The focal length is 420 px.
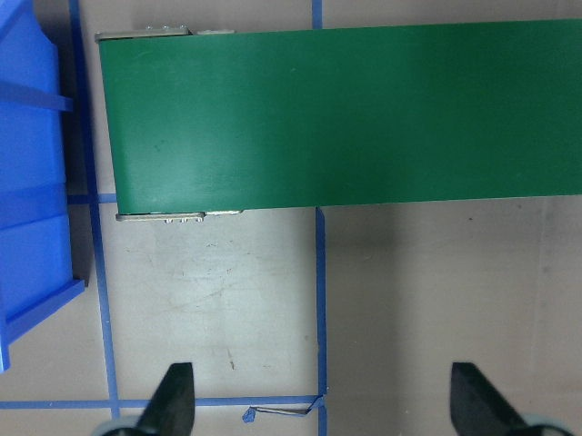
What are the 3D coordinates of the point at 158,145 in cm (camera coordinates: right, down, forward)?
(-11.9, -6.5, 37.1)

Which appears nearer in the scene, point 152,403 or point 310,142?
point 152,403

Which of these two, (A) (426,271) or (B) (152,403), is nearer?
(B) (152,403)

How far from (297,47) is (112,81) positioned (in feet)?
0.530

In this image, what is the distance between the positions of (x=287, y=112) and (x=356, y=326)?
250 millimetres

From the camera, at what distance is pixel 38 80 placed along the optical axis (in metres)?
0.381

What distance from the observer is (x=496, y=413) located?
0.370ft

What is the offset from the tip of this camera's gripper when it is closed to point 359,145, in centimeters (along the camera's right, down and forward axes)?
(4.6, -12.3, 21.1)

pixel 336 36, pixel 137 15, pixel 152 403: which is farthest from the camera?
pixel 137 15

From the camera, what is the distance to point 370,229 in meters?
0.455

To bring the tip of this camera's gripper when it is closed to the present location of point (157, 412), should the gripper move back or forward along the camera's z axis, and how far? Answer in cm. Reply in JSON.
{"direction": "back", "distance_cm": 4.8}

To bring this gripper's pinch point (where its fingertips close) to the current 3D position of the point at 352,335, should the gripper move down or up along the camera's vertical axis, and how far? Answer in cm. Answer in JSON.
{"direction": "down", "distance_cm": 7.3}

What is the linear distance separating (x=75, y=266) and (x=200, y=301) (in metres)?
0.140

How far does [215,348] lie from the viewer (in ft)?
1.565

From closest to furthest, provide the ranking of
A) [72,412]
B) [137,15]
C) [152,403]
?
[152,403] → [137,15] → [72,412]

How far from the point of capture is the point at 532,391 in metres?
0.485

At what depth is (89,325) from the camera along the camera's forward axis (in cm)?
47.2

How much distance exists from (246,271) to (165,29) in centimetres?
24.9

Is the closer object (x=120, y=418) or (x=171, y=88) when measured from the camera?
(x=171, y=88)

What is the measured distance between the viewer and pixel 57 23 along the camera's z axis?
419 millimetres

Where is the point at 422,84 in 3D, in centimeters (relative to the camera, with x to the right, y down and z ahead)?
(11.1, -11.7, 36.3)

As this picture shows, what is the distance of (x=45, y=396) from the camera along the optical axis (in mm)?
486

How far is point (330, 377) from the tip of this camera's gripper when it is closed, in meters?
0.346

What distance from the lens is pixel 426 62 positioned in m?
0.360

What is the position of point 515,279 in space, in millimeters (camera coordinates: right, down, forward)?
(244, 66, 464)

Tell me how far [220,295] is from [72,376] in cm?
19.8

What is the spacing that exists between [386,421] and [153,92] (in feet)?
1.424
